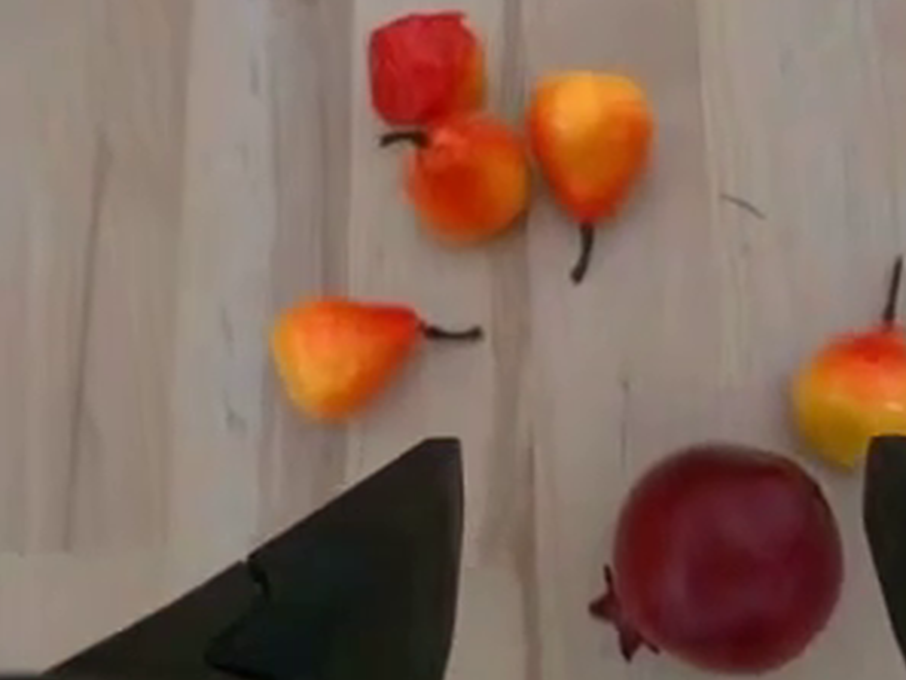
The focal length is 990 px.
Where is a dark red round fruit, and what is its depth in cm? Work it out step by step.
Location: (727, 571)
Opposite edges: (705, 666), (740, 446)
Size in the image = sqrt((740 - 705)^2 + (666 - 446)^2) = 223 px
Real size ≈ 4.4 cm
Distance = focal length * real size / size in the image = 990 * 4.4 / 223 = 19.5 cm
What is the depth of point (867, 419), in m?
0.211
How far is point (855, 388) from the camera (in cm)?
21.2
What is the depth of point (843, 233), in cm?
24.6
